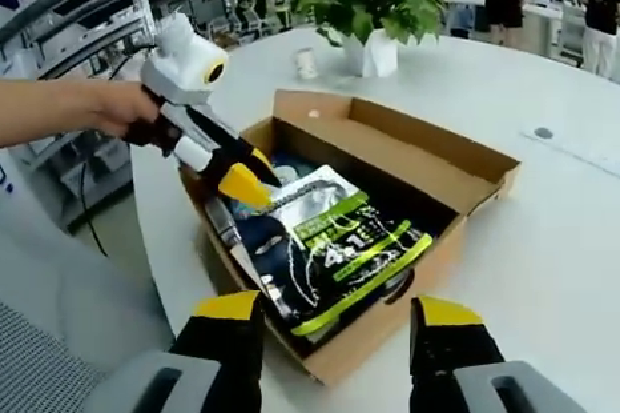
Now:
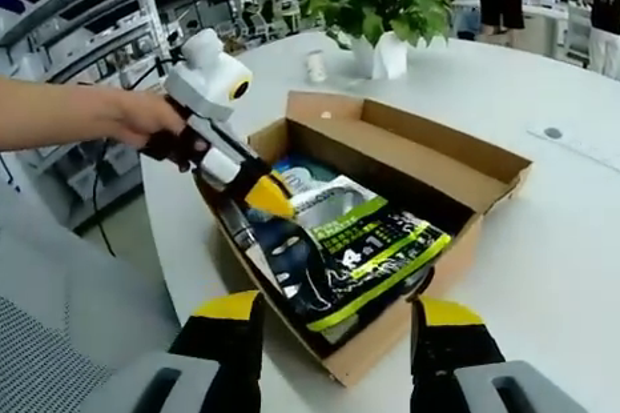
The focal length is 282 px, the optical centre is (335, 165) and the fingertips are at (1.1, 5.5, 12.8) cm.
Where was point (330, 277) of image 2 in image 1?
[312, 279]
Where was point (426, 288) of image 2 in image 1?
[407, 291]
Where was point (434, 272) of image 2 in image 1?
[414, 275]
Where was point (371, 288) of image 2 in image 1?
[353, 290]
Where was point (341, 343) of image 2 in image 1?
[321, 343]
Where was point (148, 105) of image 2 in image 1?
[125, 96]
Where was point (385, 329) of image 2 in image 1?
[366, 331]
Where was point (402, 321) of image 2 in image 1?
[385, 323]
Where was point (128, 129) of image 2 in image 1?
[107, 120]
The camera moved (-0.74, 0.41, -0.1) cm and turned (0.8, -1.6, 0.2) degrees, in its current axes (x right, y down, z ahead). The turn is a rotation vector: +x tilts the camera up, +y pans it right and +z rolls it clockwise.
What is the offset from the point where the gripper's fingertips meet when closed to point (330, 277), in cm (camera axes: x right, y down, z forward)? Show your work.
Same point in image 1: (312, 279)
Lens distortion: too large to triangulate
Estimated depth ≈ 18.8 cm
Right of the camera ≈ -0.4 cm
Down from the camera ≈ 7.9 cm
From the fingertips = (right, down, depth) − fingertips = (-0.4, 7.9, 18.8) − (1.1, 5.5, 12.8) = (-1.5, 2.4, 6.0) cm
If I closed now, would that point be between the fingertips? no
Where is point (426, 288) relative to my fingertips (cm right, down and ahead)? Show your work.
Same point in image 1: (407, 291)
Lens distortion: too large to triangulate
Estimated depth ≈ 16.6 cm
Right of the camera ≈ 6.0 cm
Down from the camera ≈ 8.1 cm
From the fingertips = (right, down, depth) − fingertips = (6.0, 8.1, 16.6) − (1.1, 5.5, 12.8) = (4.9, 2.6, 3.8) cm
If I closed now, would that point be between the fingertips? no
